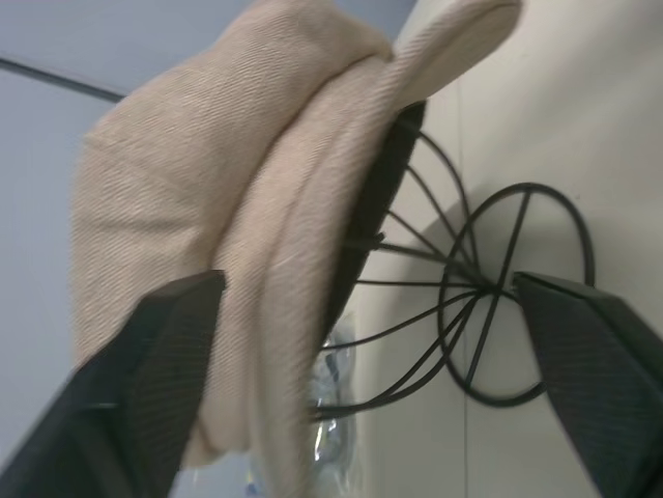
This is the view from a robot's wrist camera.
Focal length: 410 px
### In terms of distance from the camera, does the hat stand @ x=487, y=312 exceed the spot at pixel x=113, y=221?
yep

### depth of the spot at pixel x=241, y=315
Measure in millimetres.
around 127 millimetres

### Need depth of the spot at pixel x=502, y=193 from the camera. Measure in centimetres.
around 27.5 centimetres

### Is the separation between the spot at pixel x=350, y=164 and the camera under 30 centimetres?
yep

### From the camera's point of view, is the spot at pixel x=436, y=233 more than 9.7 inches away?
yep

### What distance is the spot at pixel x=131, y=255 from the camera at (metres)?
around 0.129 metres

